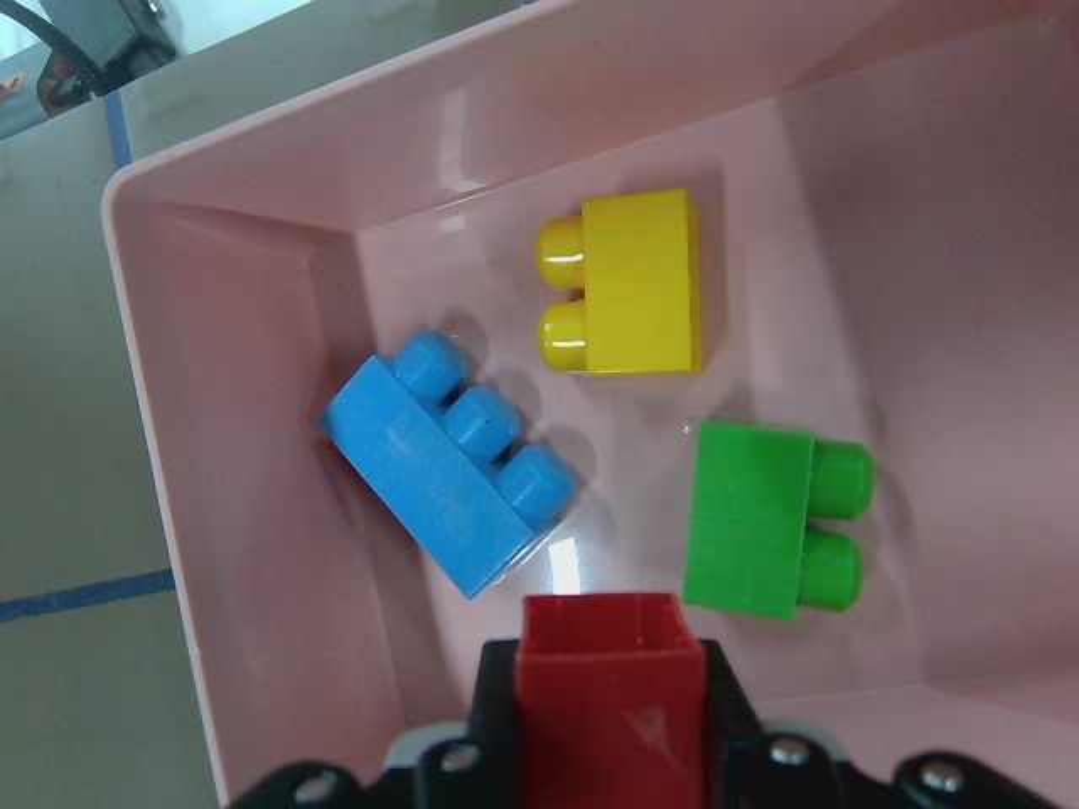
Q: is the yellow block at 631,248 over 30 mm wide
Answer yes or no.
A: yes
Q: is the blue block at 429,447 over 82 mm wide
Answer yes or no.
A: no
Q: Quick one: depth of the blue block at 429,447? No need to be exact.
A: 293 mm
